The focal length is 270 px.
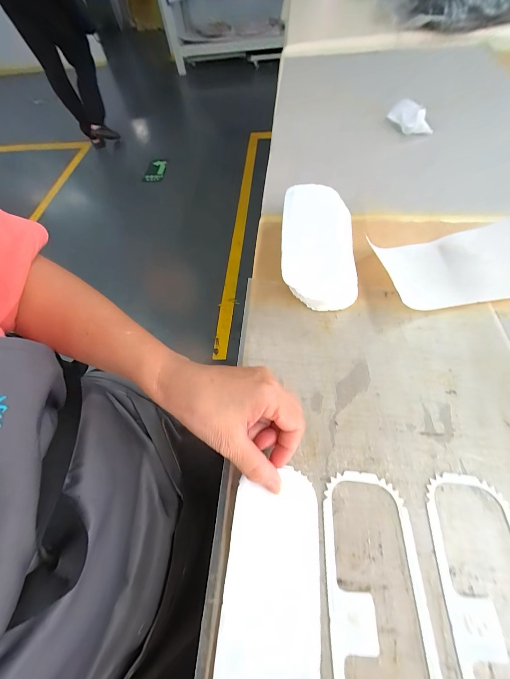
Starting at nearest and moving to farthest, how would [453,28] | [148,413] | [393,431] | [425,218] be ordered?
[393,431]
[148,413]
[425,218]
[453,28]

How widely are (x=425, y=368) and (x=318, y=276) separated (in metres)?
0.156

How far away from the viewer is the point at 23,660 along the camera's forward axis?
163 millimetres

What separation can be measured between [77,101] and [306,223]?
7.942 feet

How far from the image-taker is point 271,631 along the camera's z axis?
7.61 inches

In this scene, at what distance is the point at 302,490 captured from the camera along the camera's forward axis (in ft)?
0.748

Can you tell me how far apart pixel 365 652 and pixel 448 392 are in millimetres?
220

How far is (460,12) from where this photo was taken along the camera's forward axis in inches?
27.15

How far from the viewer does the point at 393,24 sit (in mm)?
788

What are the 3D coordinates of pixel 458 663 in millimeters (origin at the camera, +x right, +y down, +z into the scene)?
(137, 218, 183)

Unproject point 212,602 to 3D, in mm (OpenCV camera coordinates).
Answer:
(-32, 197, 205)

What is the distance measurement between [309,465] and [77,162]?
9.267 ft

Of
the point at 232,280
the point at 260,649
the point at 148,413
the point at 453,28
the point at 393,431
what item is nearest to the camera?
the point at 260,649

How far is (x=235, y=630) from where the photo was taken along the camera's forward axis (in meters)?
0.196

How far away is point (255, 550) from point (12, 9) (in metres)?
2.535

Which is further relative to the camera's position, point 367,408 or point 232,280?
point 232,280

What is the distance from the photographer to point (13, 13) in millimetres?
1403

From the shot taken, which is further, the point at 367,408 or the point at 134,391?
the point at 134,391

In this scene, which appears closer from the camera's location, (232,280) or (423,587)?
(423,587)

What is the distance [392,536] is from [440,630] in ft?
0.189

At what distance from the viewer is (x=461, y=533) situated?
8.53 inches

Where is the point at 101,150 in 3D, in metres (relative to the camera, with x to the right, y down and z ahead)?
(-1.151, -1.417, 2.047)

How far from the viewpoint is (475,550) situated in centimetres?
21.1
